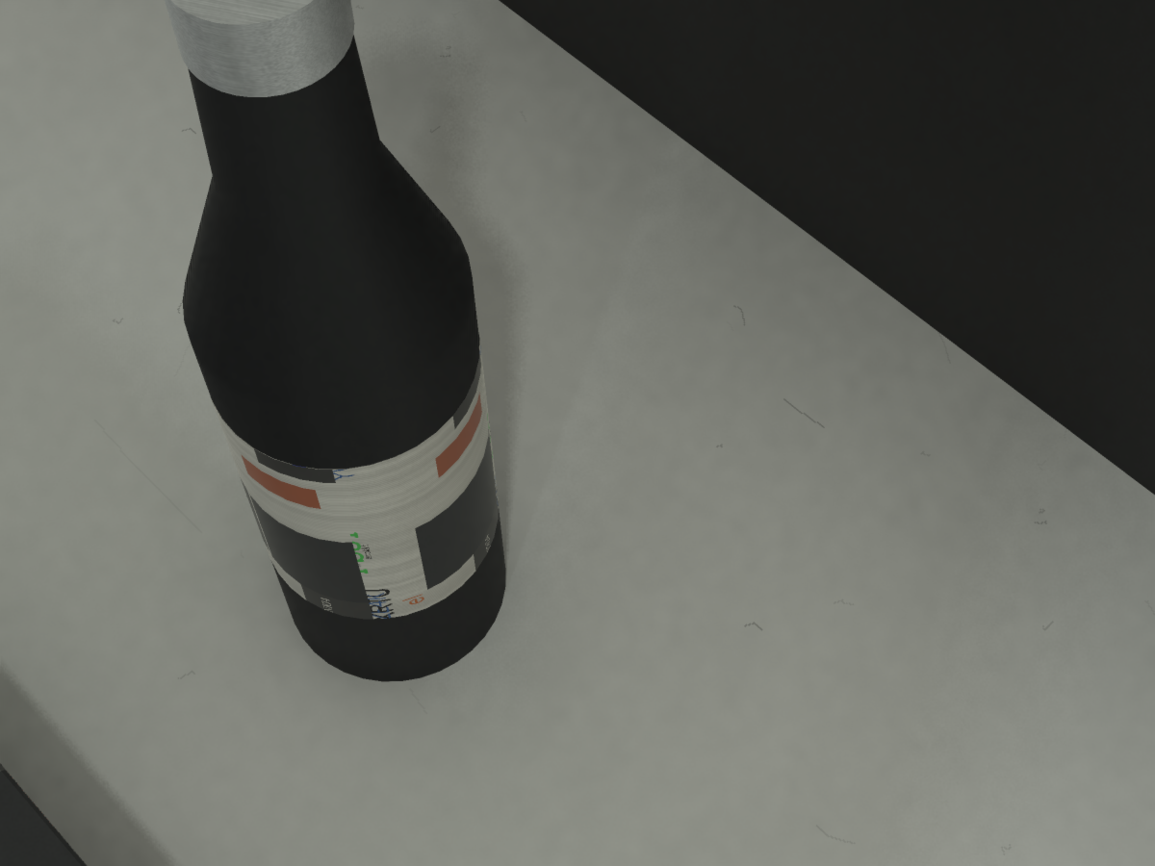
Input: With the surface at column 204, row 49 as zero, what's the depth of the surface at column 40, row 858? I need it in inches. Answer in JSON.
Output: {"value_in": 4.1}
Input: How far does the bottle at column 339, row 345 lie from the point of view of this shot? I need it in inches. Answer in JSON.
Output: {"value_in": 13.4}
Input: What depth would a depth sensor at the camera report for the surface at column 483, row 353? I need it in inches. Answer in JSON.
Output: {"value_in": 20.5}
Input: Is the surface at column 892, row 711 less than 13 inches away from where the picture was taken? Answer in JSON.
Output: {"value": false}
